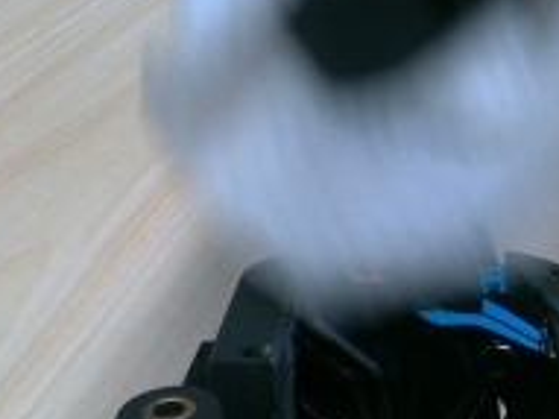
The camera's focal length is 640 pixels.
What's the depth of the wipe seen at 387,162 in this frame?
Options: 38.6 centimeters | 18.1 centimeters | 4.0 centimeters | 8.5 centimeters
8.5 centimeters
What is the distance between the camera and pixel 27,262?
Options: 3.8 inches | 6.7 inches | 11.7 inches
6.7 inches
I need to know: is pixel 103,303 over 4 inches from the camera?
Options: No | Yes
Yes
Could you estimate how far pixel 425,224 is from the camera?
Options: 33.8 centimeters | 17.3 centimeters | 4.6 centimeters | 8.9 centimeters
8.9 centimeters
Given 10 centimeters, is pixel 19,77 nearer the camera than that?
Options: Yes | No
No
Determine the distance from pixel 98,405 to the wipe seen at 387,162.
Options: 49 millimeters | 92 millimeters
92 millimeters
